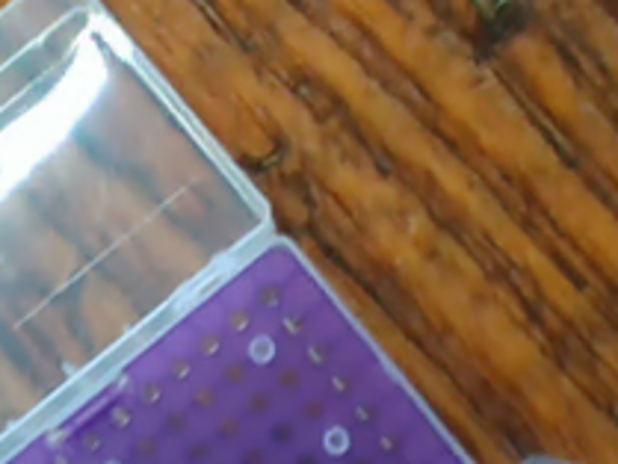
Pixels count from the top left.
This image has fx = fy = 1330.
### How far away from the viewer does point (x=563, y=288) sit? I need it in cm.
35.5

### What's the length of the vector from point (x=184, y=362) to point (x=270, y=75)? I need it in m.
0.090

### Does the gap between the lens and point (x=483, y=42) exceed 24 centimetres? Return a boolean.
True

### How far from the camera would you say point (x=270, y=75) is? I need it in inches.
14.1

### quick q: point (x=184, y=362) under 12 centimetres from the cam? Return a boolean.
False

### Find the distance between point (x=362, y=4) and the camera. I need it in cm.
35.9

